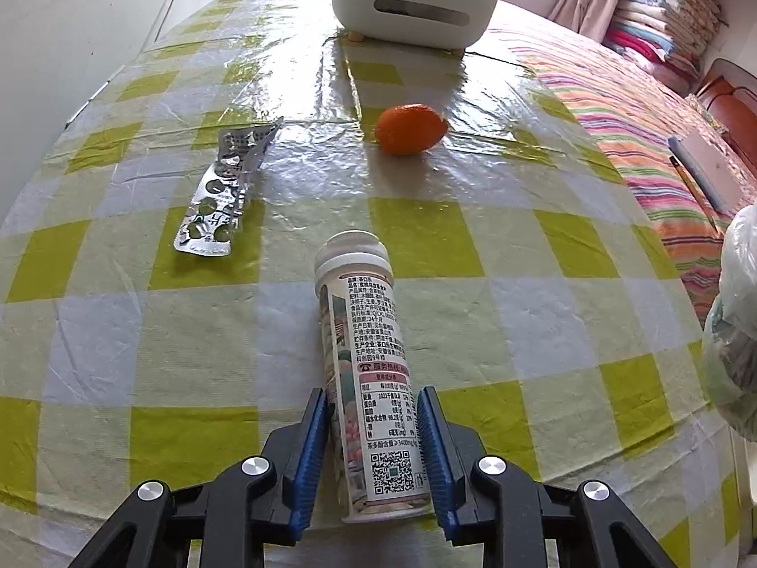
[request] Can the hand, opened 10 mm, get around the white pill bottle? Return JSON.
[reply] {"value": false}
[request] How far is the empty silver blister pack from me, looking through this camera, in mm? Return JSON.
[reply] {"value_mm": 169}
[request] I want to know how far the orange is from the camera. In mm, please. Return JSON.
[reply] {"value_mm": 195}
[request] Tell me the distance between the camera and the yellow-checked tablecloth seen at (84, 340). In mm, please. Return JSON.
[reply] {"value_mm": 126}
